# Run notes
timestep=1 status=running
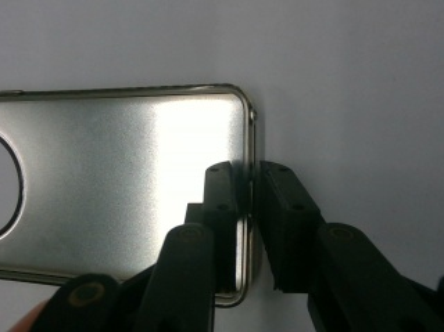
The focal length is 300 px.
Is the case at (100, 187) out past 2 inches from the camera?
Yes
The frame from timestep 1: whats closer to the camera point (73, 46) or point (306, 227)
Point (306, 227) is in front.
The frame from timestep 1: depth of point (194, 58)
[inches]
Looks like 4.6 inches.
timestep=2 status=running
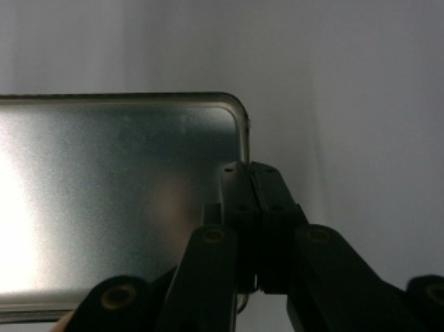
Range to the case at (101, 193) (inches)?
Roughly 4.4 inches.
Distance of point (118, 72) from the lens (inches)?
Roughly 8.1 inches from the viewpoint.
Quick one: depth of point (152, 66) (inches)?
I'd say 7.7 inches.
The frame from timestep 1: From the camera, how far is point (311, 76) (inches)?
About 4.2 inches.
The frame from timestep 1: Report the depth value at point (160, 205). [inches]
Close to 4.3 inches.
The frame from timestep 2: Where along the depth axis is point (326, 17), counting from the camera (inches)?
Approximately 6.1 inches.
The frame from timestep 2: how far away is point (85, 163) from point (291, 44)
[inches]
My estimate is 4.7 inches.
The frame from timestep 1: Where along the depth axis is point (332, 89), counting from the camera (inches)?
Roughly 4.1 inches.
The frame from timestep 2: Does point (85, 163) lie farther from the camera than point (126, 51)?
No
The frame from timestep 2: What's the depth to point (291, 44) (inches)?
Depth: 6.3 inches.
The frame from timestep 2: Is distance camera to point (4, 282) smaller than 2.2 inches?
No
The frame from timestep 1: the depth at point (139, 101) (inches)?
It's roughly 4.9 inches from the lens.
